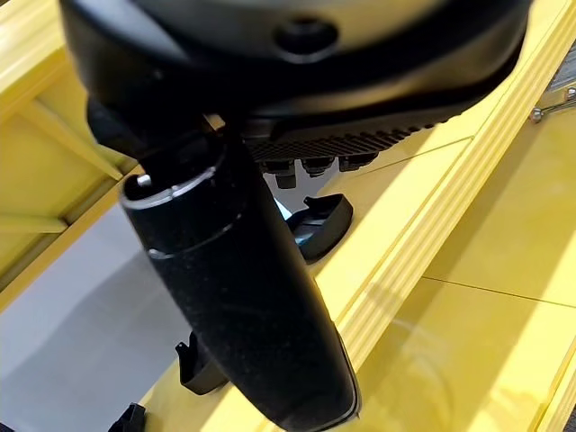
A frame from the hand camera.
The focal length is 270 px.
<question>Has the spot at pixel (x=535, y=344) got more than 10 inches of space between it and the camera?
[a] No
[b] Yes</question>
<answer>[b] Yes</answer>
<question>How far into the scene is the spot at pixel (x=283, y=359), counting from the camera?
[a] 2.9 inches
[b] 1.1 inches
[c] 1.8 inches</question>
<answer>[a] 2.9 inches</answer>
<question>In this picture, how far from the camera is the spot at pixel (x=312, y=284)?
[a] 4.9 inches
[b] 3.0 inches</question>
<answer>[b] 3.0 inches</answer>
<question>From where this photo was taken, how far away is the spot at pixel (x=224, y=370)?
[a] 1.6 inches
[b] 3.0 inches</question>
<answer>[b] 3.0 inches</answer>
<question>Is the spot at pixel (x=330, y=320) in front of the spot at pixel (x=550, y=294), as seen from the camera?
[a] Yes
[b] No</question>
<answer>[a] Yes</answer>
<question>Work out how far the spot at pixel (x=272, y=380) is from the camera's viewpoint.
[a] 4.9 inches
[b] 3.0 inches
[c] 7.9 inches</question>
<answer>[b] 3.0 inches</answer>
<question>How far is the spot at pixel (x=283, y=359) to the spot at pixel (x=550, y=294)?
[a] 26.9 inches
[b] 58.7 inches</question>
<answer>[a] 26.9 inches</answer>
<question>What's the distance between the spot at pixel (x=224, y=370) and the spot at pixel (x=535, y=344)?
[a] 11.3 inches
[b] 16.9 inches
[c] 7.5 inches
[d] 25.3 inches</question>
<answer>[d] 25.3 inches</answer>
